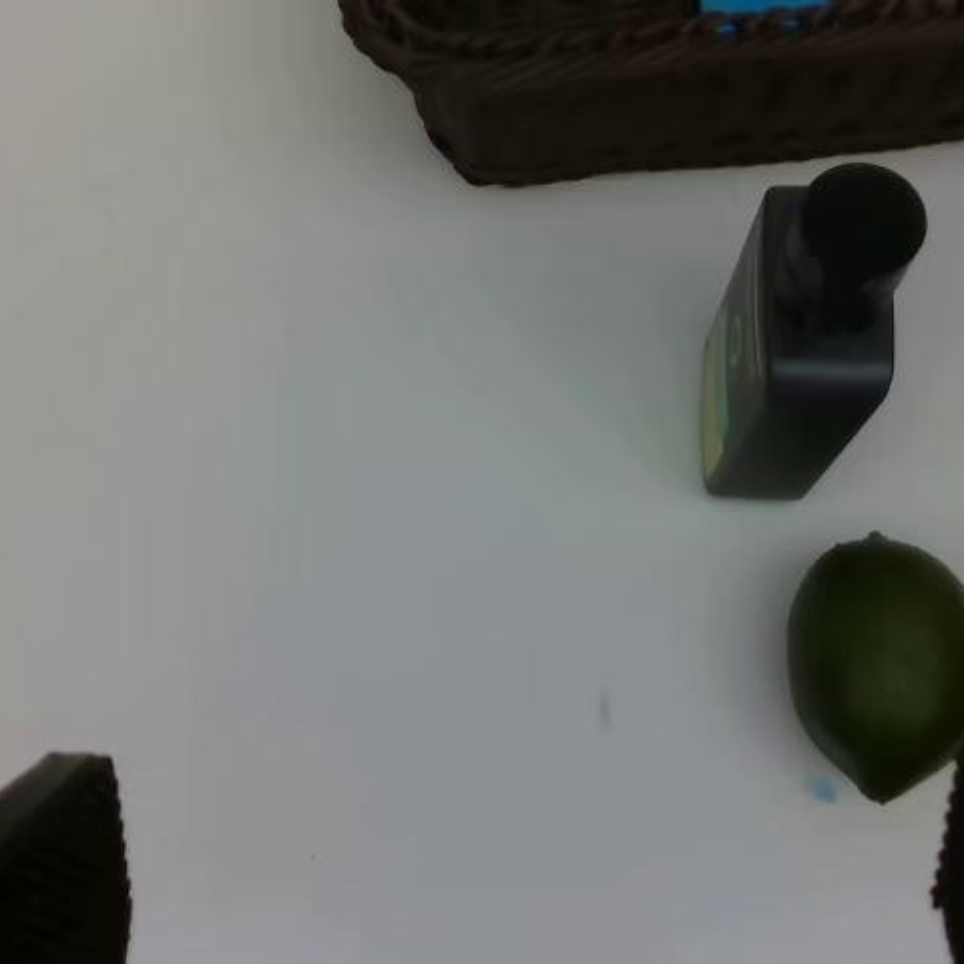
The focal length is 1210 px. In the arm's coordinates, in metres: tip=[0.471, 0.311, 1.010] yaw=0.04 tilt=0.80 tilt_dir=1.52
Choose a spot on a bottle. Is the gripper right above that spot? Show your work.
Bottle: at (808, 332)
Going straight down, the gripper lands at: (434, 930)
Error right in the image ≈ 0.096 m
Error up in the image ≈ 0.145 m
Image right, in the arm's axes = (cos(yaw), sin(yaw)) = (cos(0.04), sin(0.04)) = (0.999, 0.040)
Image up, in the arm's axes = (-sin(yaw), cos(yaw)) = (-0.040, 0.999)
Move = error right × image right + error up × image up = 0.096 × (0.999, 0.040) + 0.145 × (-0.040, 0.999) = (0.090, 0.149) m
New position = tip + move = (0.471, 0.311) + (0.090, 0.149) = (0.561, 0.460) m
Length of the move = √(0.090² + 0.149²) = 0.174 m
Lined up (within 0.02 m)? 0.174 ≥ 0.02, so no
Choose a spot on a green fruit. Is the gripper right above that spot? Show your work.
Green fruit: at (888, 665)
Going straight down, the gripper lands at: (434, 930)
Error right in the image ≈ 0.132 m
Error up in the image ≈ 0.069 m
Image right, in the arm's axes = (cos(yaw), sin(yaw)) = (cos(0.04), sin(0.04)) = (0.999, 0.040)
Image up, in the arm's axes = (-sin(yaw), cos(yaw)) = (-0.040, 0.999)
Move = error right × image right + error up × image up = 0.132 × (0.999, 0.040) + 0.069 × (-0.040, 0.999) = (0.129, 0.074) m
New position = tip + move = (0.471, 0.311) + (0.129, 0.074) = (0.600, 0.385) m
Length of the move = √(0.129² + 0.074²) = 0.149 m
Lined up (within 0.02 m)? 0.149 ≥ 0.02, so no
